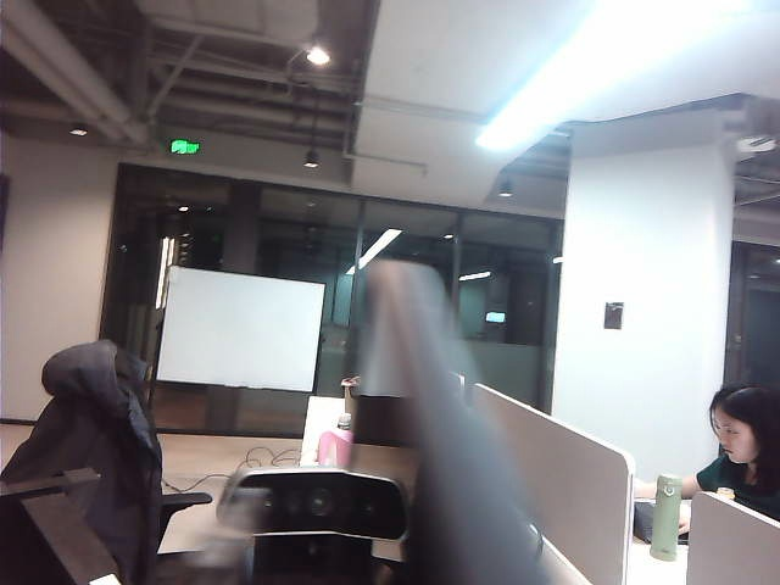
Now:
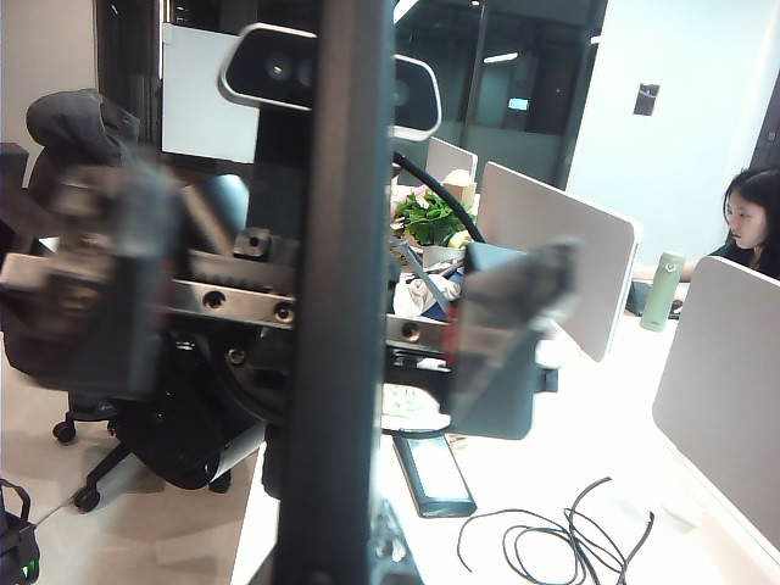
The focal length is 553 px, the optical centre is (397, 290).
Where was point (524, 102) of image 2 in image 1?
[501, 316]
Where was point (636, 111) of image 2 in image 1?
[607, 325]
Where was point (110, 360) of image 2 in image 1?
out of view
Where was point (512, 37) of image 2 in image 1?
[484, 262]
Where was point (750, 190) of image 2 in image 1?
[732, 407]
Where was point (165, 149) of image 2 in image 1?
[159, 376]
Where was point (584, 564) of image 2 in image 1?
out of view
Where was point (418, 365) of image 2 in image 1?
out of view
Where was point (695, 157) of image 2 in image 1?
[669, 365]
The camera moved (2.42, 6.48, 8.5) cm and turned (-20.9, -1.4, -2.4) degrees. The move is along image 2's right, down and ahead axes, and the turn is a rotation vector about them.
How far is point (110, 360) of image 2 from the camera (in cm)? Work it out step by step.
Match in image 1: out of view, so can't triangulate
Depth by eye ≈ 13.3 cm
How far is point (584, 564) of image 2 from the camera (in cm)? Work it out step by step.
Match in image 1: out of view, so can't triangulate
Depth by eye ≈ 69.7 cm
